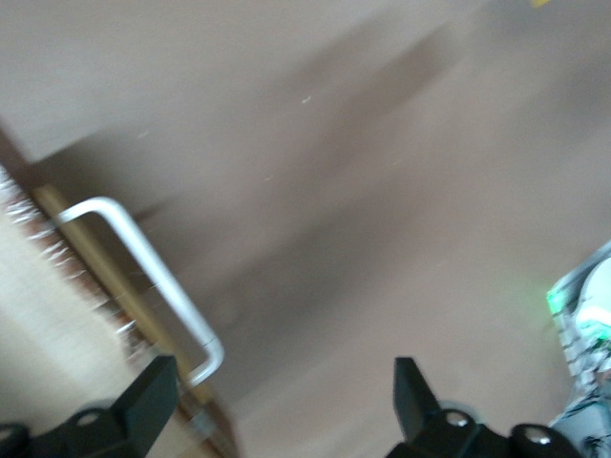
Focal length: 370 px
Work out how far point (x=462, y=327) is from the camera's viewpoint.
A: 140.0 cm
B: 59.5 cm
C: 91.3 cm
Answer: B
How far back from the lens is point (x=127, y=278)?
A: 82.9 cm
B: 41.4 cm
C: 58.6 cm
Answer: B
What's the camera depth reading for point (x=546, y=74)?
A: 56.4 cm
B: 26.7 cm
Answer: A
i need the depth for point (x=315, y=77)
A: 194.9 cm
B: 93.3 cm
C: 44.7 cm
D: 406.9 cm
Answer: C
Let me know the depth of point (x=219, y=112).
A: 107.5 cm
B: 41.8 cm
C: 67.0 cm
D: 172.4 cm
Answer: B
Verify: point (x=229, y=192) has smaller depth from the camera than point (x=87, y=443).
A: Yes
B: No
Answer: B
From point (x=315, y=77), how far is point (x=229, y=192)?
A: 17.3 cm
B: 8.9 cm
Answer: A
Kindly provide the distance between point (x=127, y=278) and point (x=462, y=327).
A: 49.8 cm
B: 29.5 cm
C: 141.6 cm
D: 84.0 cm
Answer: A
